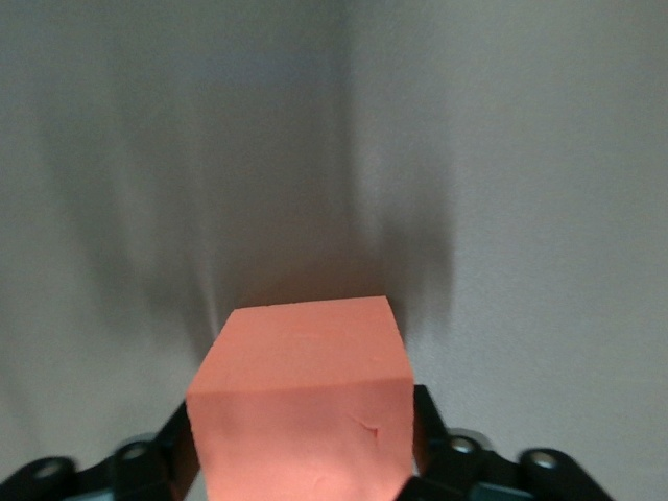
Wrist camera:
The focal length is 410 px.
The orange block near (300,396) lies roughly 1.9 in from the fingertips.
